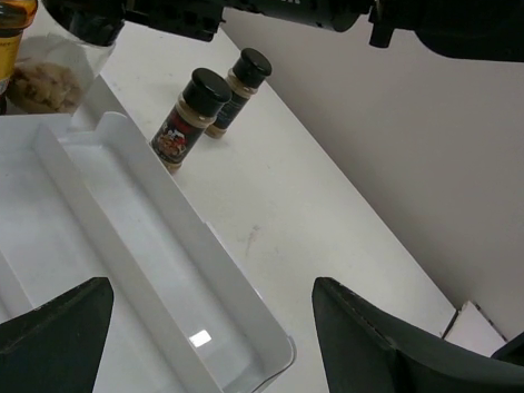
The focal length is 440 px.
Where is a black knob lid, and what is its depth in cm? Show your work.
Location: (253, 68)
Endpoints: (240, 56), (264, 80)
Span in the image = √((264 - 240)² + (80 - 56)²) = 34 px
True span ≈ 3.6 cm
Depth = focal length · true span / span in the image = 440 · 3.6 / 34 = 46.6 cm
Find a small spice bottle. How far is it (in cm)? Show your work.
Location: (196, 109)
Endpoints: (174, 108), (203, 130)
Span in the image = √((203 - 174)² + (130 - 108)²) = 36 px
True span ≈ 3.3 cm
Depth = focal length · true span / span in the image = 440 · 3.3 / 36 = 40.3 cm
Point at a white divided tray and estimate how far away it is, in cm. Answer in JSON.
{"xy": [3, 210], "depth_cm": 30.9}
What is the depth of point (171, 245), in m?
0.383
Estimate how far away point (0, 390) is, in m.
0.076
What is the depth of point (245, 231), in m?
0.464
